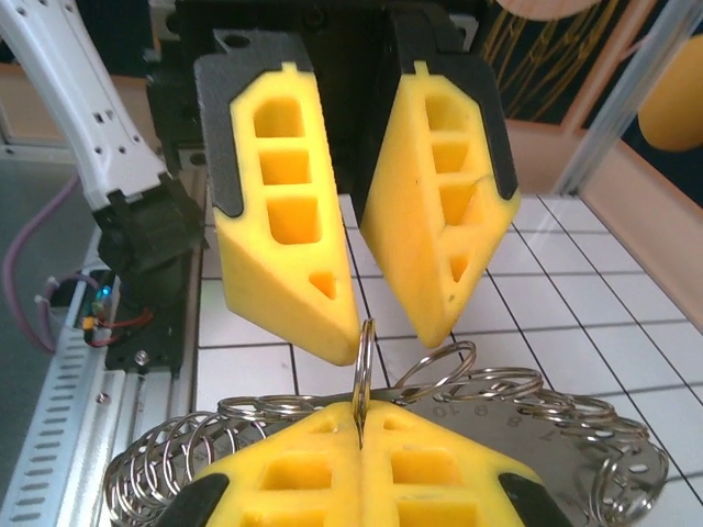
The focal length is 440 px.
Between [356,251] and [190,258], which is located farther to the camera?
[356,251]

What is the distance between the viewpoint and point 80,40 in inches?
13.94

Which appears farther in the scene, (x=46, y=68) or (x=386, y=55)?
(x=46, y=68)

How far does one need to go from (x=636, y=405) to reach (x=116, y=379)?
22.83 inches

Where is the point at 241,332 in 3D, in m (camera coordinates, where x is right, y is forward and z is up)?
(-0.122, 0.481, -0.071)

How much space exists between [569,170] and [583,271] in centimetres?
30.0

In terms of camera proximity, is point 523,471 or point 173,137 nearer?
point 523,471

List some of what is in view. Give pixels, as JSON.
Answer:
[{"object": "flat metal plate", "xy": [570, 438]}]

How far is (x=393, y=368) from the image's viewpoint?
0.488 m

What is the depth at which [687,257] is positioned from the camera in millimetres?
697

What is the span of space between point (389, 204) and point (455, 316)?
0.040m

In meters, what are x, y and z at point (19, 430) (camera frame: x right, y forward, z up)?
(-0.285, 0.368, -0.140)

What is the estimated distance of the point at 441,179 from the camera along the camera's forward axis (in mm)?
101

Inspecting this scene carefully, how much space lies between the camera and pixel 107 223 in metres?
0.379

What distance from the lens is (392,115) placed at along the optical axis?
0.115 metres

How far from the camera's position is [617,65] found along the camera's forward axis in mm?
743

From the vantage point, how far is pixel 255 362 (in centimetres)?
45.8

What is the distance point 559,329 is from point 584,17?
1.619 feet
